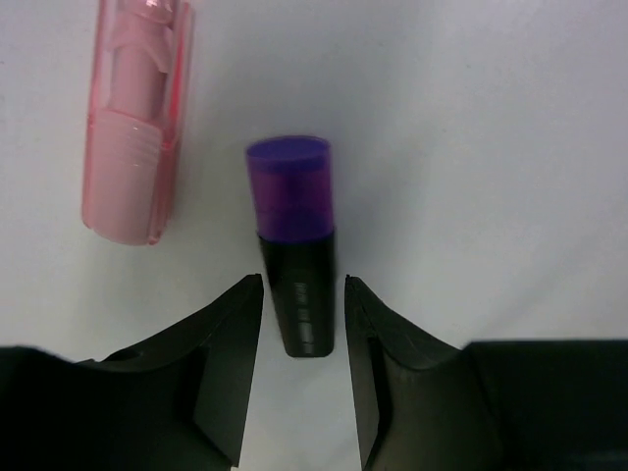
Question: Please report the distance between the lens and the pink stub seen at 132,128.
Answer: The depth is 11.0 cm.

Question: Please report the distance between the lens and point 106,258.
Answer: The depth is 15.4 cm.

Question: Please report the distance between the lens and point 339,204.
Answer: The depth is 13.9 cm.

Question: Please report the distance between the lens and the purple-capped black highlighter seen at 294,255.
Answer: The depth is 13.5 cm.

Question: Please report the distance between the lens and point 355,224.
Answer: The depth is 14.5 cm.

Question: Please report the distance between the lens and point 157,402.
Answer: The depth is 5.5 cm.

